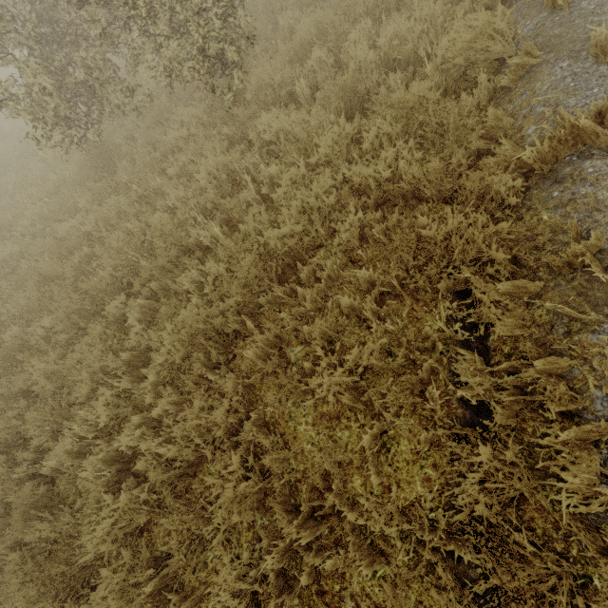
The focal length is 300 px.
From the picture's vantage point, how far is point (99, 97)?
6.20 m

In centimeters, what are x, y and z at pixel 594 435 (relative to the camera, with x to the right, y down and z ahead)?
(176, 80, 184)

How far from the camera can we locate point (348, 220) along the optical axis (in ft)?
10.2

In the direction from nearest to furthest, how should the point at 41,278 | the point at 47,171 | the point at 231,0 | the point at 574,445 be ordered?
the point at 574,445 < the point at 231,0 < the point at 41,278 < the point at 47,171

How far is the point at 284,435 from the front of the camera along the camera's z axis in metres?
3.02

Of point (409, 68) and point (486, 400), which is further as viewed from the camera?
point (409, 68)

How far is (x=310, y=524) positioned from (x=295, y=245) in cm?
266

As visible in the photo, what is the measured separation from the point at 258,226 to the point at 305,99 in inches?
110

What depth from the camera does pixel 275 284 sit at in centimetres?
379

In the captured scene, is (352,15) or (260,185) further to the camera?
(352,15)

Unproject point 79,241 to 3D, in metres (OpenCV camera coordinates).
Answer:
(-4.32, -1.20, 5.84)

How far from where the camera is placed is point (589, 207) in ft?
7.68

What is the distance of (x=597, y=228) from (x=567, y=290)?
498 mm

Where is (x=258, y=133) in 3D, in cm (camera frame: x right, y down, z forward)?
(-72, -273, 487)

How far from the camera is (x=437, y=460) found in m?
2.43

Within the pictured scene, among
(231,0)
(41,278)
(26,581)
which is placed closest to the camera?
(26,581)

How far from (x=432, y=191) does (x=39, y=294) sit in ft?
21.2

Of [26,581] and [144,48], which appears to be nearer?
[26,581]

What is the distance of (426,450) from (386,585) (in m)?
0.95

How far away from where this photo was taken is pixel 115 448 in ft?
11.4

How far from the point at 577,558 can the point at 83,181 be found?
28.6ft

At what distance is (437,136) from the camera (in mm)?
3391

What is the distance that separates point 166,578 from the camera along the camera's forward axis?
2.81 m
